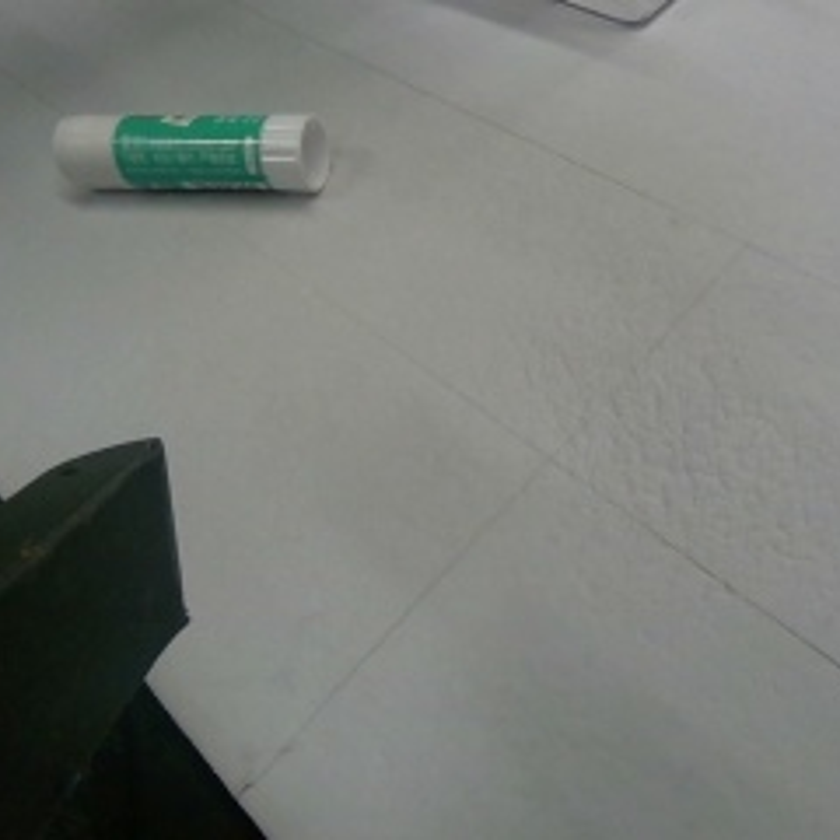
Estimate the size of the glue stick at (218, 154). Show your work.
Actual size ≈ 9.7 cm
Edge pixels: (57, 154), (327, 154)
Size in the image = 327 − 57 = 270 px
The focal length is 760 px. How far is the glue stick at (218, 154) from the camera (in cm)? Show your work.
Depth = focal length × actual size / size in the image = 760 × 9.7 / 270 = 27.3 cm
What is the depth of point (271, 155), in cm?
25.2
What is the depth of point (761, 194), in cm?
23.8
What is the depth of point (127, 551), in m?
0.078
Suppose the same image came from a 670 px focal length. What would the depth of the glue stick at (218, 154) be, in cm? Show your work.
Depth = focal length × actual size / size in the image = 670 × 9.7 / 270 = 24.1 cm
